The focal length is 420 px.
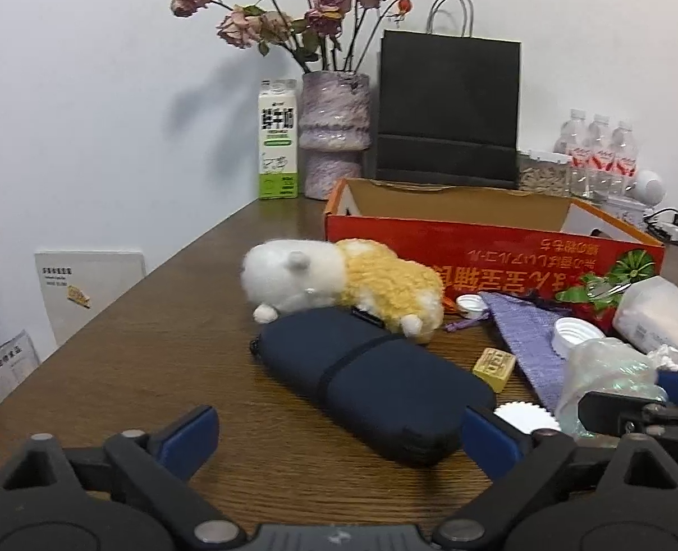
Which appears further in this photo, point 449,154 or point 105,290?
point 105,290

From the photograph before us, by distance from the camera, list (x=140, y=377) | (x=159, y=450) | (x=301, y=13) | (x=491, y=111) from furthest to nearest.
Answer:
(x=301, y=13) > (x=491, y=111) > (x=140, y=377) > (x=159, y=450)

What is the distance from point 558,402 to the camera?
214 millimetres

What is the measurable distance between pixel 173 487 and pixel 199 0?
763mm

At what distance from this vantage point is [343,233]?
0.338 metres

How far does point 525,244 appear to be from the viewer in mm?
325

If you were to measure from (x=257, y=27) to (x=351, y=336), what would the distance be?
585 millimetres

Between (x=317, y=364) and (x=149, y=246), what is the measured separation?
89.4 cm

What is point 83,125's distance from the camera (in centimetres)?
87.8

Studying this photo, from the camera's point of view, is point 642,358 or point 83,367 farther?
point 83,367

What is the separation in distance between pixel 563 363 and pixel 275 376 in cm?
19.1

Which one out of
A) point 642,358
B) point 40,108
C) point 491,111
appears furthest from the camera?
point 40,108

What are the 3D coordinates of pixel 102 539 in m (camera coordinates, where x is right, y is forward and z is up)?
(-0.037, 0.048, -0.040)

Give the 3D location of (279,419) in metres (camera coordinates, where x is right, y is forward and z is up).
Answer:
(-0.032, 0.214, -0.077)

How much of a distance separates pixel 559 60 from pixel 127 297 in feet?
2.890

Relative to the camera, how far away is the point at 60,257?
1008mm

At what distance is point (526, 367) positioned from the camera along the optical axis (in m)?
0.242

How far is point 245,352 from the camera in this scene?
277mm

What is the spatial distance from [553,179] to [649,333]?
538 millimetres

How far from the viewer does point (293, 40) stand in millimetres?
666

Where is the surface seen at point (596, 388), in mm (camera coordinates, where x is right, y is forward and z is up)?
(125, 170, -53)

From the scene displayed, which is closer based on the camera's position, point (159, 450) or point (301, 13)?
point (159, 450)

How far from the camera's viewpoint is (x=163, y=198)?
36.37 inches
